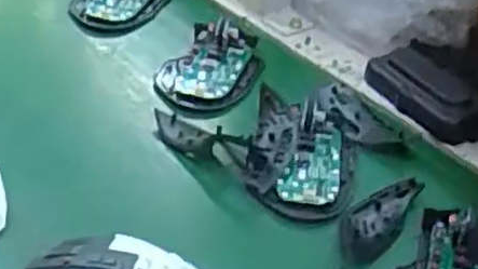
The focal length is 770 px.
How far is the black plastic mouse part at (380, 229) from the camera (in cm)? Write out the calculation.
Edge pixels: (344, 263), (423, 183)
Physical size ≈ 7.3 cm
Size in the image = √((423 − 344)² + (263 − 183)²) = 112 px
Distance from the camera = focal length × physical size ÷ size in the image = 770 × 7.3 ÷ 112 = 50.2 cm
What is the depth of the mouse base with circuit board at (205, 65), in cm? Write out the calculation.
Edge pixels: (242, 29), (175, 110)
Physical size ≈ 8.6 cm
Size in the image = √((242 − 175)² + (110 − 29)²) = 105 px
Distance from the camera = focal length × physical size ÷ size in the image = 770 × 8.6 ÷ 105 = 63.1 cm
